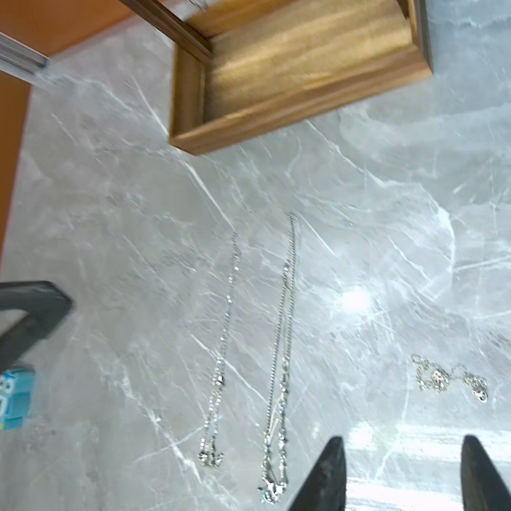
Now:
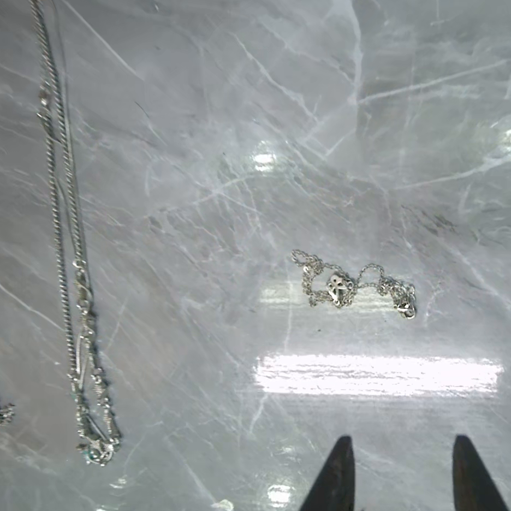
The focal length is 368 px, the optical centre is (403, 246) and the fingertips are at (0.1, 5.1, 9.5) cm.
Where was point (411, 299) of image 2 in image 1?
[484, 388]
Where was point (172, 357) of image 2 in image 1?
[330, 423]
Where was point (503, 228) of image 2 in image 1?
out of view
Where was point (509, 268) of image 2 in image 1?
out of view
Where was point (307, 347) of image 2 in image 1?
[416, 419]
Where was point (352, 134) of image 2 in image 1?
[449, 287]
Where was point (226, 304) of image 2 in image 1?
[368, 388]
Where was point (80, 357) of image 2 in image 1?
[273, 420]
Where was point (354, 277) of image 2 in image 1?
[448, 372]
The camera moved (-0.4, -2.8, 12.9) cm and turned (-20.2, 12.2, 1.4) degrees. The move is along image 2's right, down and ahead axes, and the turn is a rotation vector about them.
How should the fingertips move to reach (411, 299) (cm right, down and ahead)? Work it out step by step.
Match in image 1: (484, 388)
Lens distortion: small, but non-square pixels can throw off triangulation
Depth: about 17.7 cm
Right of the camera = (x - centre x) * depth / focal length = (411 - 403) * 17.7 / 368 = 0.4 cm
Down from the camera = (y - centre y) * depth / focal length = (299 - 246) * 17.7 / 368 = 2.5 cm
From the fingertips = (right, down, depth) - fingertips = (0.4, 2.5, 17.7) - (0.1, 5.1, 9.5) = (0.3, -2.6, 8.2) cm
Between the fingers? no
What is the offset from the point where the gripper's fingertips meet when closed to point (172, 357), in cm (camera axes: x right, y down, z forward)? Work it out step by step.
Match in image 1: (330, 423)
Lens distortion: small
Corrected for the turn = (330, 423) rotated by (20.2, -12.2, -1.4) degrees = (258, 290)
Parallax in x = 258 - 172 = 86 px
Pixels from centre = 258 - 403 = -145 px
Depth = (focal length * move right - pixels from centre * move ahead) / parallax = (368 * (-0.4) - (-145) * 12.9) / 86 = (-147.2 - (-1870.5)) / 86 = 1723.3 / 86 = 20.0 cm
Right of the camera: about -12.6 cm
Down from the camera: about 5.6 cm
From the fingertips = (right, down, depth) - fingertips = (-12.6, 5.6, 20.0) - (0.1, 5.1, 9.5) = (-12.7, 0.5, 10.5) cm
Between the fingers? no
